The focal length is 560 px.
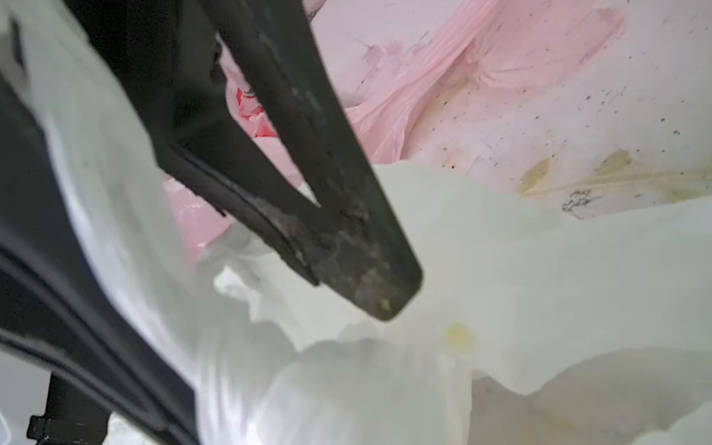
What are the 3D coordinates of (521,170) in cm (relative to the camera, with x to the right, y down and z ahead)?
(10.3, -3.1, 36.8)

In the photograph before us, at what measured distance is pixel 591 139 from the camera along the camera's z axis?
13.77 inches

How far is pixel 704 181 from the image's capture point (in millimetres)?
304

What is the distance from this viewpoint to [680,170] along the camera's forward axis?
1.029ft

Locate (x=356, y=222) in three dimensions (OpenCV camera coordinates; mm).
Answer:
(0, 0, 91)

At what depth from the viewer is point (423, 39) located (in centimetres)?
47.1

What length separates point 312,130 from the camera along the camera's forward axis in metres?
0.087

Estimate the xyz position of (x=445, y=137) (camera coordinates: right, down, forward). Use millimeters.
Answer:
(63, -59, 417)

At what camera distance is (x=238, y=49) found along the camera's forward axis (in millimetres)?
89

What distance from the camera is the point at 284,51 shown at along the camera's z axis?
0.086m

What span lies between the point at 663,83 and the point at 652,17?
46 millimetres

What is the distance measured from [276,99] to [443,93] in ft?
1.172

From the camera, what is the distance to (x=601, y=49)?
36.7cm

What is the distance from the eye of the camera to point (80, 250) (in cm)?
6.2

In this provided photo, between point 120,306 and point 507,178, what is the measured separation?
1.096ft
